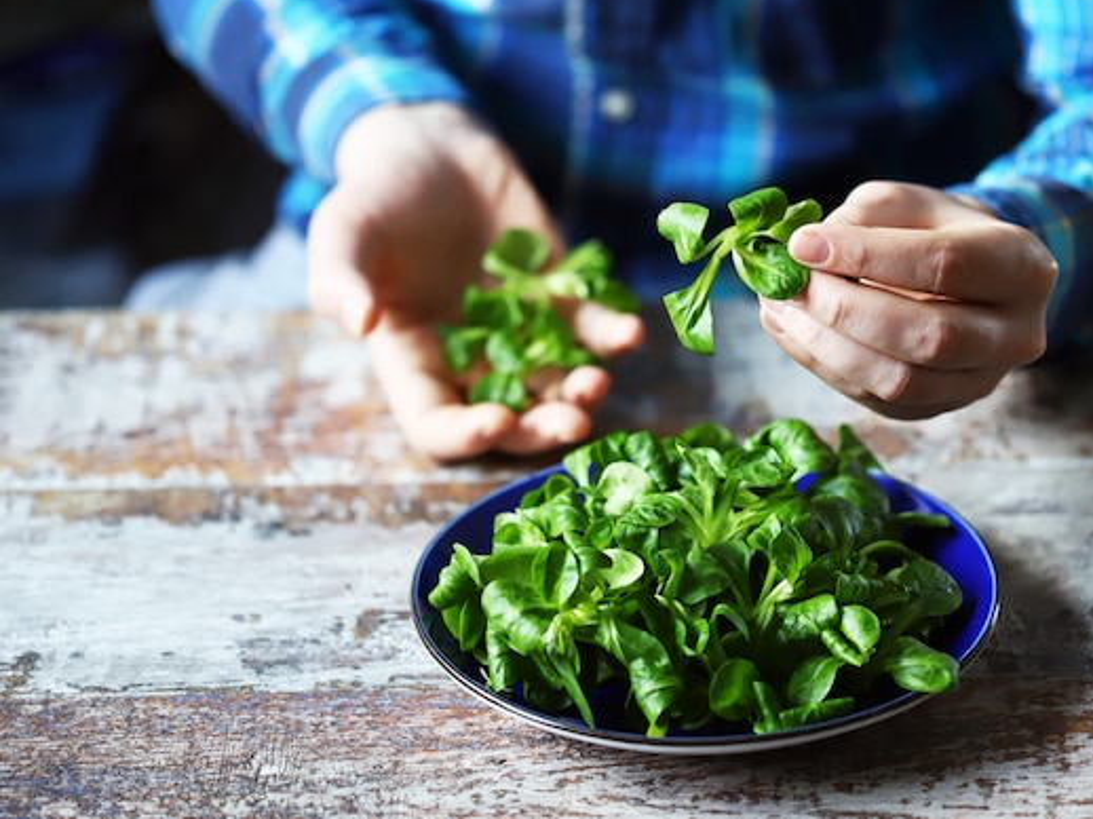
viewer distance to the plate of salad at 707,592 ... 78.7 cm
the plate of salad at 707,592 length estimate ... 19.6 cm
